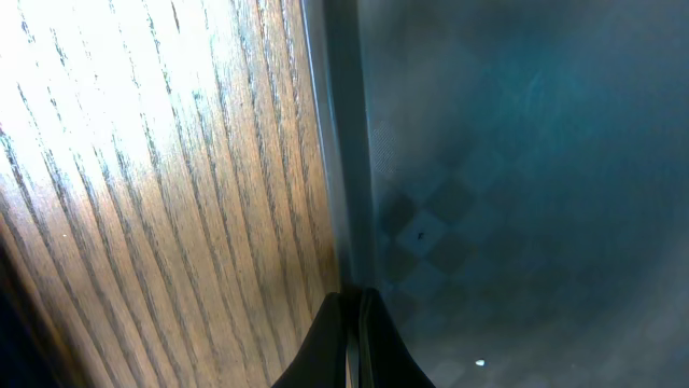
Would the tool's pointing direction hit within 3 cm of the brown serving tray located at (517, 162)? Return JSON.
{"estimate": false}
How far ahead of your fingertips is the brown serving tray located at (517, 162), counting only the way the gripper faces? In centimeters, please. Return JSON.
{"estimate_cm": 2.5}
